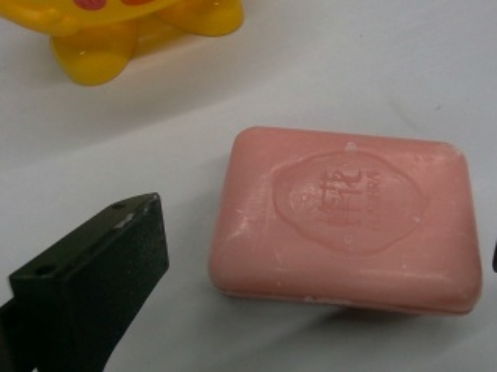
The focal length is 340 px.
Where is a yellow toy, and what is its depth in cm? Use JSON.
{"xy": [201, 19], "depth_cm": 15.3}
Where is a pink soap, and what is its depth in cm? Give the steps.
Location: (345, 231)
Edges: (221, 208), (476, 232)
Span in pixels = √((476 - 221)² + (232 - 208)²) = 256 px
Actual span ≈ 7.2 cm
Depth = focal length · actual span / span in pixels = 340 · 7.2 / 256 = 9.6 cm
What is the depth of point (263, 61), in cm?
15.6
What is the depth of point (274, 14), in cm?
17.0
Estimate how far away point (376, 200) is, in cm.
9.6
